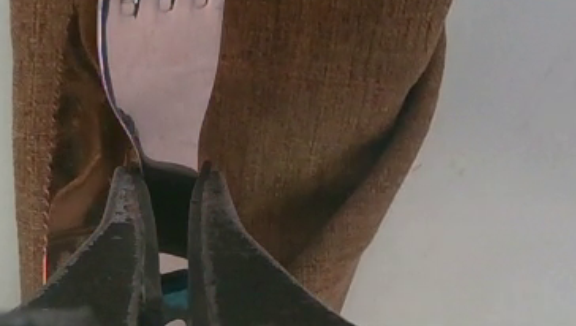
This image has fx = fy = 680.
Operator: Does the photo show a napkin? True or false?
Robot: true
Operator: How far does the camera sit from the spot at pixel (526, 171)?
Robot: 9.1 inches
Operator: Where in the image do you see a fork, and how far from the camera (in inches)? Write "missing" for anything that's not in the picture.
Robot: (178, 32), 5.5 inches
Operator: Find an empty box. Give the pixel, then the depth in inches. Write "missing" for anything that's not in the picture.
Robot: missing
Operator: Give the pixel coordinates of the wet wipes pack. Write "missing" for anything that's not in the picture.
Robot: missing
